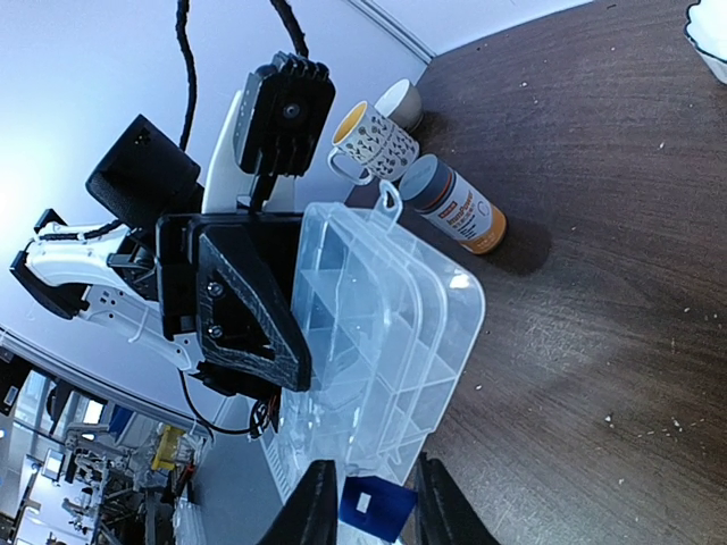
Between point (203, 253) and point (506, 166), what's closest to the camera?
A: point (203, 253)
B: point (506, 166)
A
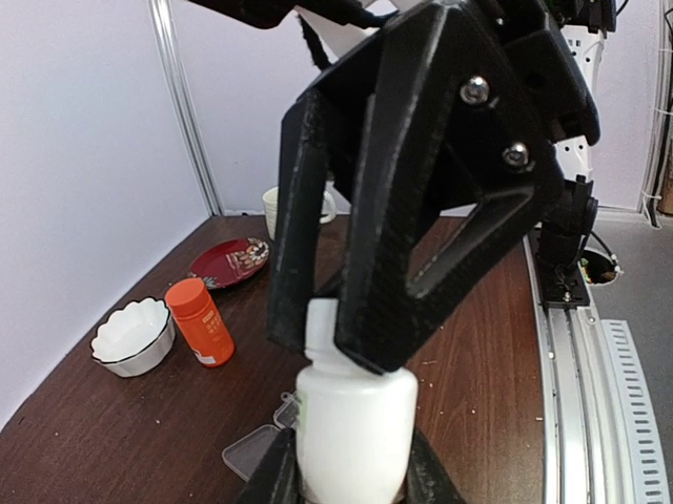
Between point (444, 38) and point (113, 25), what's closest to the camera?
A: point (113, 25)
B: point (444, 38)
B
